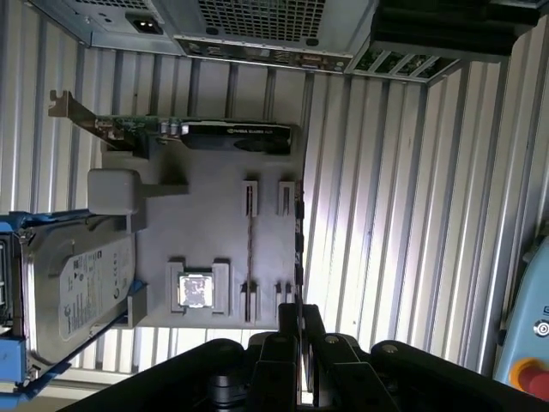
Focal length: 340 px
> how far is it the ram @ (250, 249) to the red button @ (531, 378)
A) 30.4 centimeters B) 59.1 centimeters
A
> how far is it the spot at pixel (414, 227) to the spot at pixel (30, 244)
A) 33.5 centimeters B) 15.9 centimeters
A
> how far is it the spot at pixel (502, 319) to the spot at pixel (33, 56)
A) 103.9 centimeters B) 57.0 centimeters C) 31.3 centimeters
B
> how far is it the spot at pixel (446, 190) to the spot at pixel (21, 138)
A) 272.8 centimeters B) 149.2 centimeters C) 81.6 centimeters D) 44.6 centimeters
D
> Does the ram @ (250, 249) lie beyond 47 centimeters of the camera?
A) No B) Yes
A
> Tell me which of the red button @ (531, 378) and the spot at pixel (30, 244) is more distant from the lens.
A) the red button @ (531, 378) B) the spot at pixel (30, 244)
A
